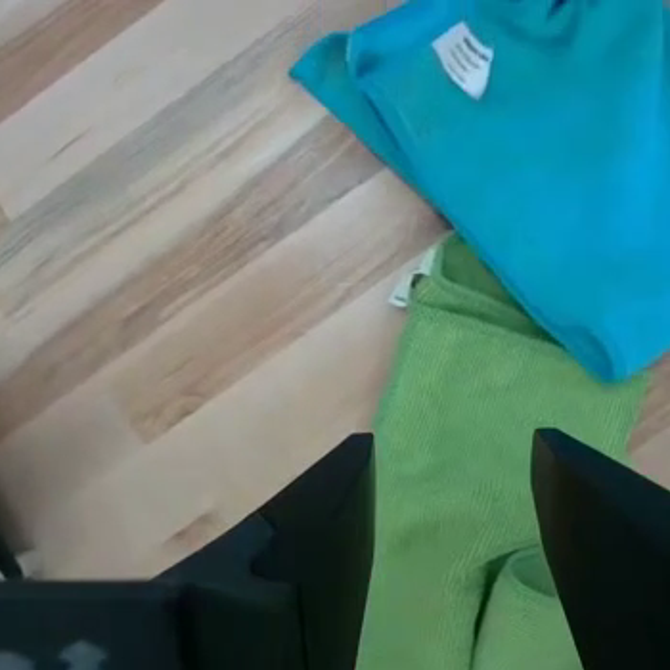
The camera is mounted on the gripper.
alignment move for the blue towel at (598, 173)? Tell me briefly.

8.3 cm right and 3.5 cm up, roughly.

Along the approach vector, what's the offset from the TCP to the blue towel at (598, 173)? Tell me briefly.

19.8 cm or so.

